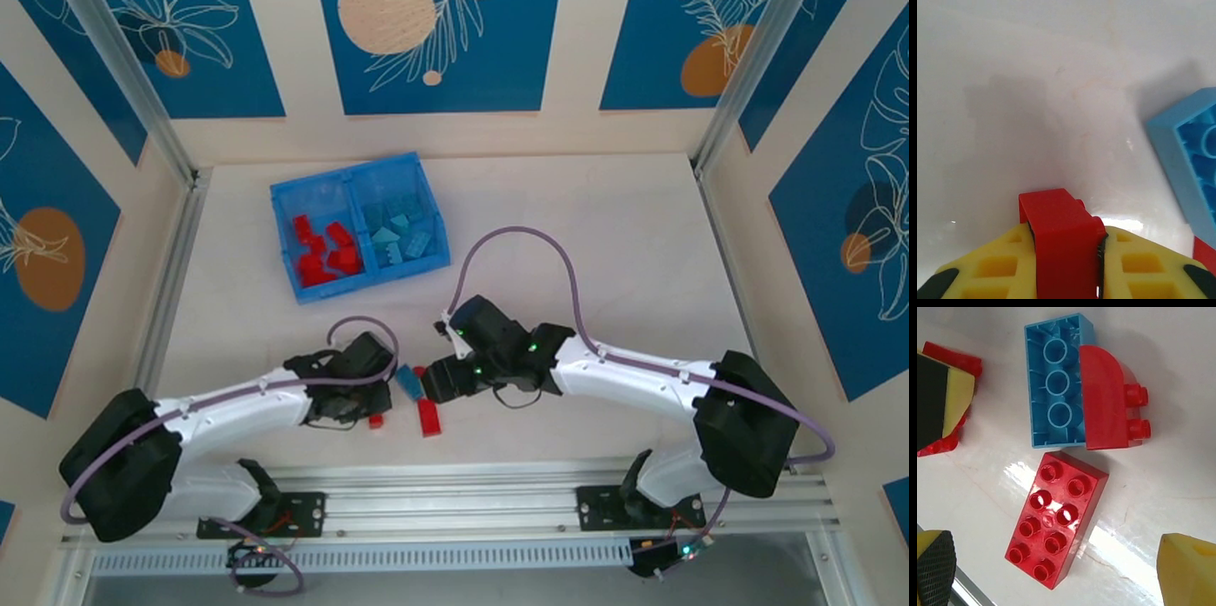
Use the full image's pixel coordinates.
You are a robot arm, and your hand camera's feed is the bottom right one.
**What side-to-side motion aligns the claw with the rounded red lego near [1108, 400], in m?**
right by 0.023m

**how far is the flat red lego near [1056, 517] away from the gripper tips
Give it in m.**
0.076m

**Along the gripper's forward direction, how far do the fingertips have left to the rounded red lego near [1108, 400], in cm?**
7.0cm

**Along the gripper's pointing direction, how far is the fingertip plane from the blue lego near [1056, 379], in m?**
0.096m

